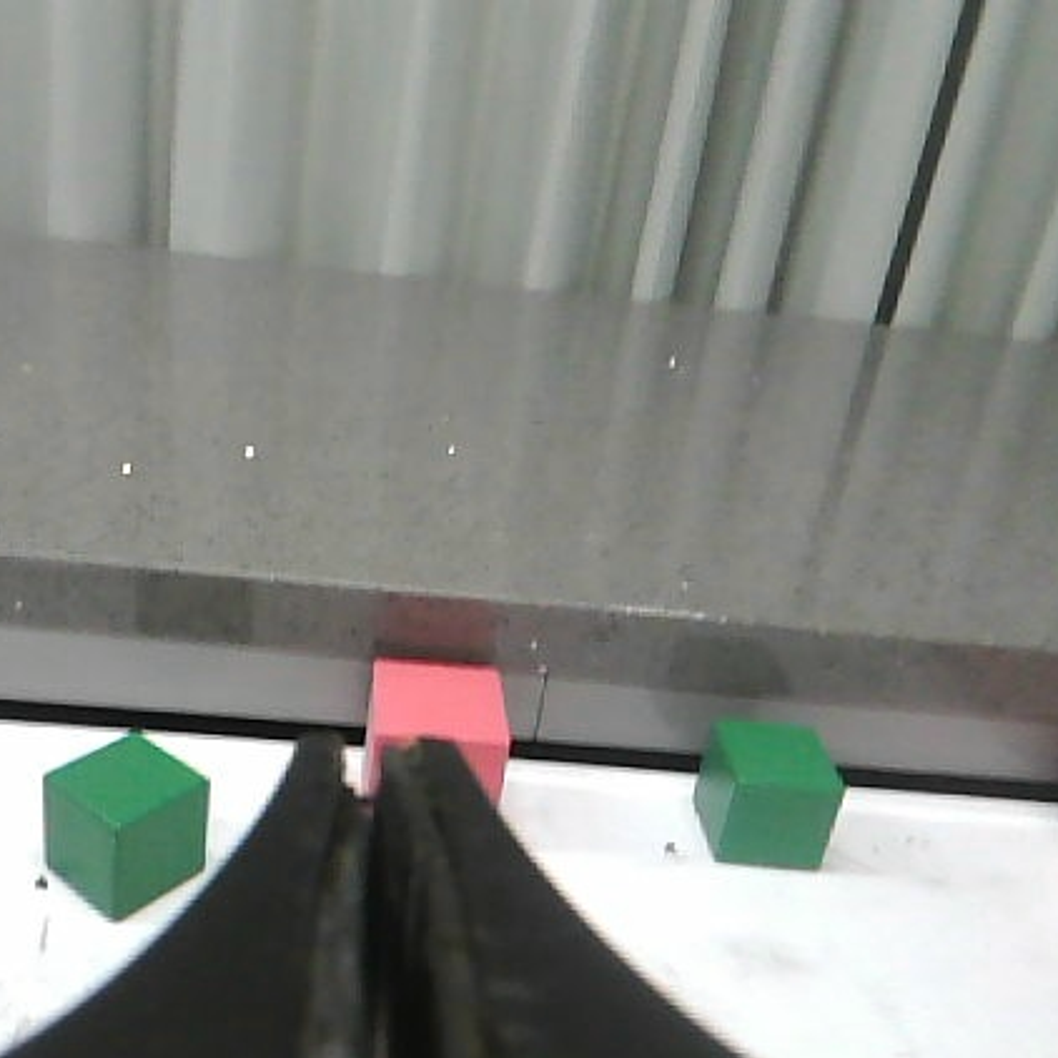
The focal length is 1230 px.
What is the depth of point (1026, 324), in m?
1.169
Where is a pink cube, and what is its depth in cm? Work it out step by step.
Location: (429, 700)
Edge pixels: (367, 724), (509, 735)
Span in pixels = √((509 - 367)² + (735 - 724)²) = 142 px
True span ≈ 6.2 cm
Distance from the camera = focal length · true span / span in pixels = 1230 · 6.2 / 142 = 53.7 cm
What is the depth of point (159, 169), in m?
1.145
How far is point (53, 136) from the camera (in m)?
1.082
